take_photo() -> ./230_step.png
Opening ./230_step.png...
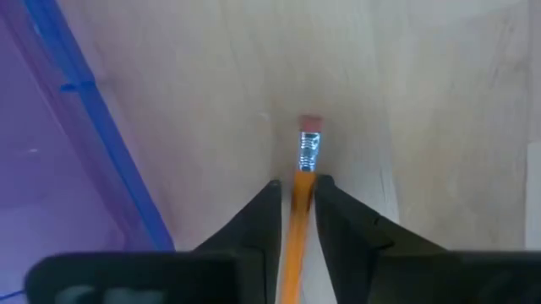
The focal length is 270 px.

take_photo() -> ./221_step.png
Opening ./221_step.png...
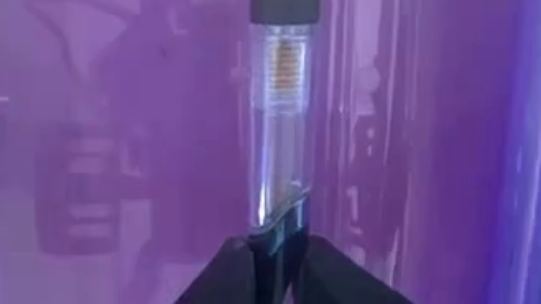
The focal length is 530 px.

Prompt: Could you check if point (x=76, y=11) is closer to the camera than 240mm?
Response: Yes

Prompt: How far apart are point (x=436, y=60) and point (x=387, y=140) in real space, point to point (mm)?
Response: 21mm

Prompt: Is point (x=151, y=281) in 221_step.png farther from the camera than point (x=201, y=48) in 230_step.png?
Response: Yes

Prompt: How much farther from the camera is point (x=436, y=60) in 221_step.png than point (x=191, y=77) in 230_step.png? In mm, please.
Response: 41mm

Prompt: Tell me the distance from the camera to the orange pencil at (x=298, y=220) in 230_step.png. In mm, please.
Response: 100mm

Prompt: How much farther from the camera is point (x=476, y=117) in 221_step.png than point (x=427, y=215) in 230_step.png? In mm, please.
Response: 30mm

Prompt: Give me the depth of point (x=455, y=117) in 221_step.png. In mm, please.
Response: 126mm

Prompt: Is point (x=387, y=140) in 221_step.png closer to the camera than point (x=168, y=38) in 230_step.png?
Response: No

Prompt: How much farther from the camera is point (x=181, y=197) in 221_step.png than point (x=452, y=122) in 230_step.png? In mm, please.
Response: 40mm

